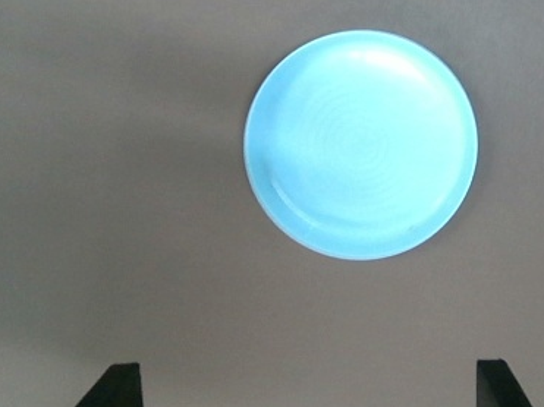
Query: Which way should you move, and how far in each direction, so you point directly at the plate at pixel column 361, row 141, in cm? Leave out the unit. Count left and up as positive.
Result: -2.6, +4.4
Query: In the approach direction, what's the distance between the fingertips and the plate, in cm? Leave out the unit.
Result: 30.8
